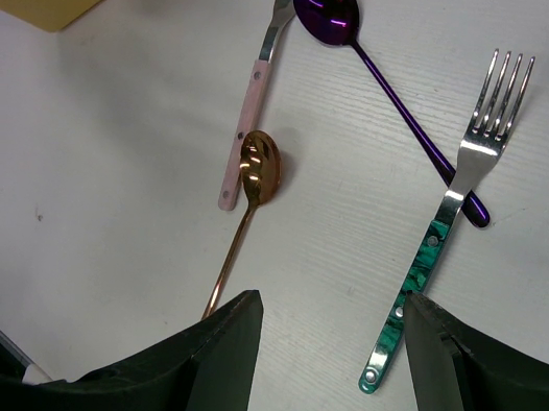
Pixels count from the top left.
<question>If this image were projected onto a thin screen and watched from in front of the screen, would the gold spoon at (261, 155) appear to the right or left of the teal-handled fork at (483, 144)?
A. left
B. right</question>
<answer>A.</answer>
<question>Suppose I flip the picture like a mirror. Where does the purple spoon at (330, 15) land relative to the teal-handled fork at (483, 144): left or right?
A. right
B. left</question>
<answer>A.</answer>
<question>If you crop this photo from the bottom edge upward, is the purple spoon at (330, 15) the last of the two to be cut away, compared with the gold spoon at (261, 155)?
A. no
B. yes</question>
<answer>B.</answer>
